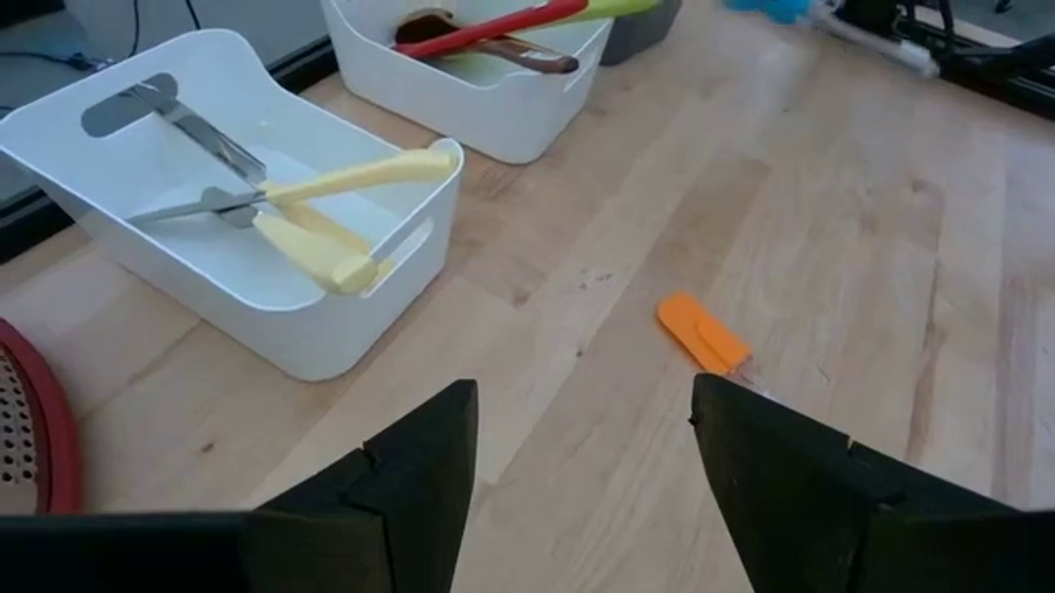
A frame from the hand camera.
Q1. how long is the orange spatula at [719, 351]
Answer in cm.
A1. Around 5.9 cm.

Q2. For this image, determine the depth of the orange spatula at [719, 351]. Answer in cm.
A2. Around 31.8 cm.

